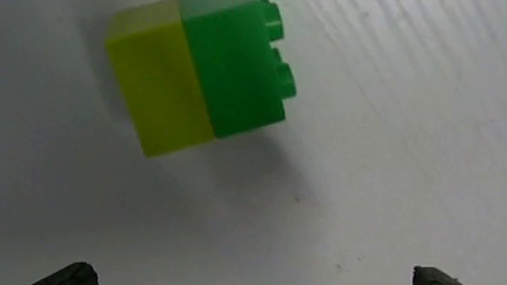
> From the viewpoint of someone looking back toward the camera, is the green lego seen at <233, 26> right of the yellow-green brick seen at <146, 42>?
no
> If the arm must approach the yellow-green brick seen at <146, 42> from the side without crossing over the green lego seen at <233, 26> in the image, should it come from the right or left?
left
